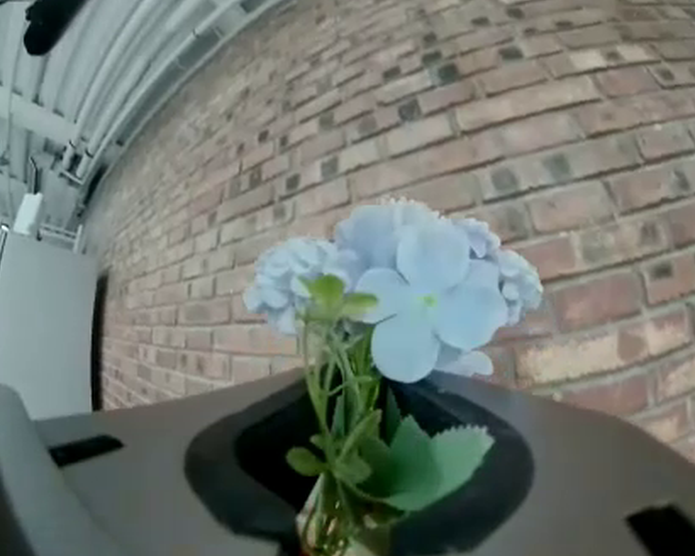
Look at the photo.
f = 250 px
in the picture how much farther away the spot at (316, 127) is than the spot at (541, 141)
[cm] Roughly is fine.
about 21 cm
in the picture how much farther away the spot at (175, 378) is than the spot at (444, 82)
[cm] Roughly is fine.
about 26 cm
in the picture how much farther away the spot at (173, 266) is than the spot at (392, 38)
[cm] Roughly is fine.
about 27 cm
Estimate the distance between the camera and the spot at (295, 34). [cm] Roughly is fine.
about 59 cm
